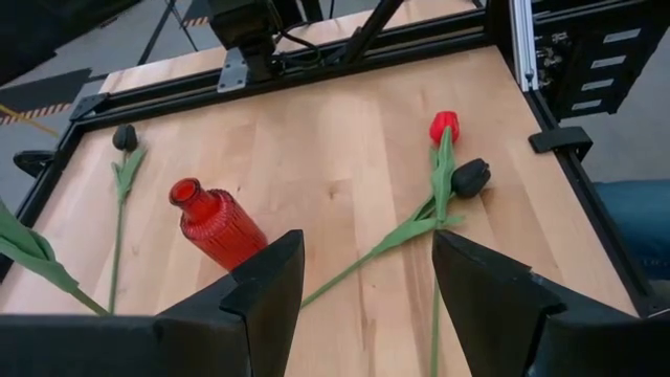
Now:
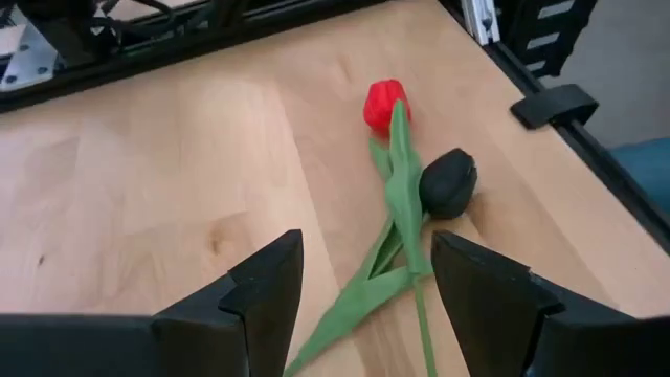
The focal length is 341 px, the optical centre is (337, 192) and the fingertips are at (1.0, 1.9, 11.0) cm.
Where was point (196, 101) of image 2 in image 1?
[326, 108]
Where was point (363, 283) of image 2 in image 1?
[410, 222]
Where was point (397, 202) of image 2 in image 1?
[436, 184]
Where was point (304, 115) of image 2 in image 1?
[392, 125]
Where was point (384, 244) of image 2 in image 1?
[425, 206]
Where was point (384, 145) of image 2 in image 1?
[436, 150]
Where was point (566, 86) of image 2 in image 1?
[573, 127]
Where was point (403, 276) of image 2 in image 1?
[433, 222]
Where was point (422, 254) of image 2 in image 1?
[446, 213]
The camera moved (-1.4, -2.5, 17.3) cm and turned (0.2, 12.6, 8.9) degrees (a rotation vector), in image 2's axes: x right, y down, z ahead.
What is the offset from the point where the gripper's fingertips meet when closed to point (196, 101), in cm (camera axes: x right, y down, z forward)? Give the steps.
Match in image 1: (326, 108)
Lens distortion: small
Without the rotation = (326, 108) rotated by (-0.2, -12.6, -8.9) degrees = (236, 115)
Parallax in x = 236 - 196 = 40 px
Pixels from centre = 236 - 337 = -101 px
Depth = (focal length · move right - pixels from centre · move ahead) / parallax = (341 · (-1.4) - (-101) · 17.3) / 40 = (-477.4 - (-1747.3)) / 40 = 1269.9 / 40 = 31.7 cm
Right of the camera ≈ -13.3 cm
Down from the camera ≈ -8.6 cm
From the fingertips = (right, down, depth) - fingertips = (-13.3, -8.6, 31.7) - (1.0, 1.9, 11.0) = (-14.3, -10.5, 20.7) cm
Would the fingertips close on that exact spot? no
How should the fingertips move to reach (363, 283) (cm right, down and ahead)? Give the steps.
Match in image 1: (410, 222)
Lens distortion: small
Without the rotation = (410, 222) rotated by (-0.2, -12.6, -8.9) degrees = (338, 217)
Parallax in y = 217 - 283 = -66 px
Pixels from centre = 217 - 192 = 25 px
Depth = (focal length · move down - pixels from centre · move ahead) / parallax = (341 · (-2.5) - 25 · 17.3) / (-66) = (-852.5 - 432.5) / (-66) = -1285 / (-66) = 19.5 cm
Right of the camera = (x - centre x) · depth / focal length = (363 - 337) · 19.5 / 341 = 1.5 cm
Down from the camera = (y - centre y) · depth / focal length = (283 - 192) · 19.5 / 341 = 5.2 cm
From the fingertips = (right, down, depth) - fingertips = (1.5, 5.2, 19.5) - (1.0, 1.9, 11.0) = (0.5, 3.3, 8.5) cm
Would the fingertips close on that exact spot? no
